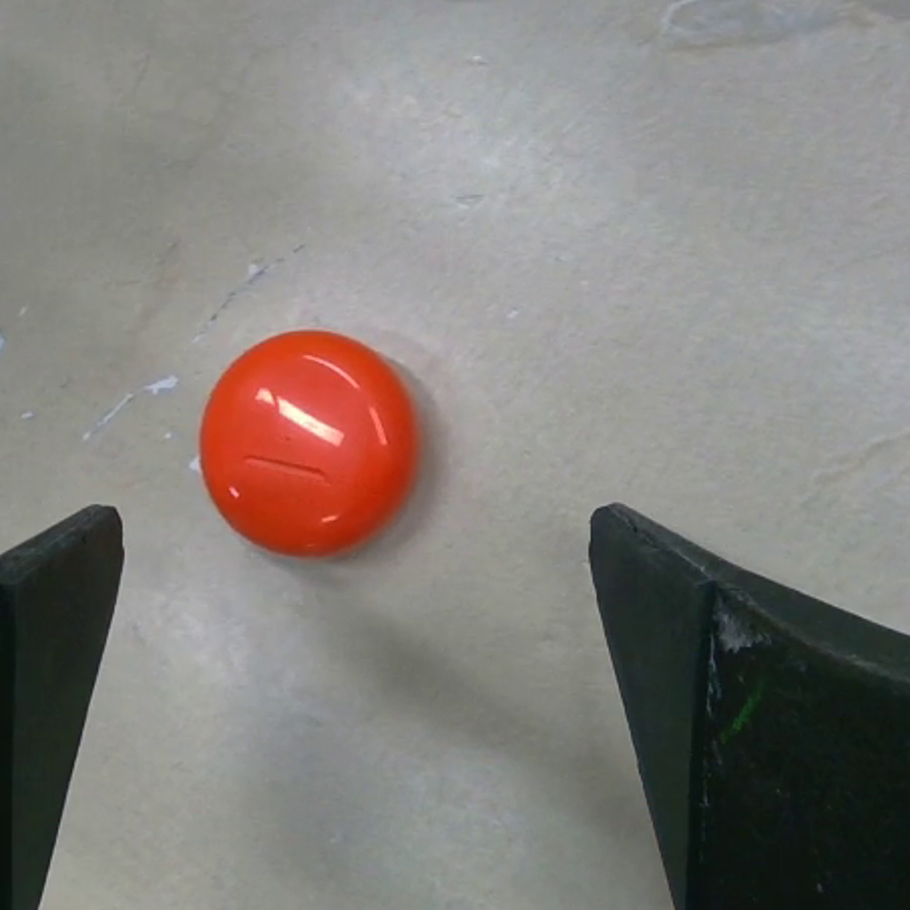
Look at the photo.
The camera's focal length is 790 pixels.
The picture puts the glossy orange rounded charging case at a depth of 7 inches.
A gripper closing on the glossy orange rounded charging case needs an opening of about 2 inches.
